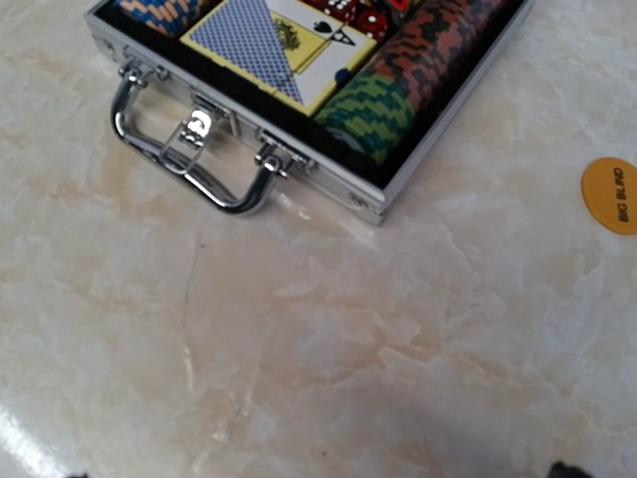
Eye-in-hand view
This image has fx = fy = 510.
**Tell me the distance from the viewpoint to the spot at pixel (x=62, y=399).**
Approx. 219 millimetres.

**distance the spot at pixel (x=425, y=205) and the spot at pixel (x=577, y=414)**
Approx. 130 millimetres.

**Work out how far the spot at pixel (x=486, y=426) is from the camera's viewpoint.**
Approx. 221 millimetres.

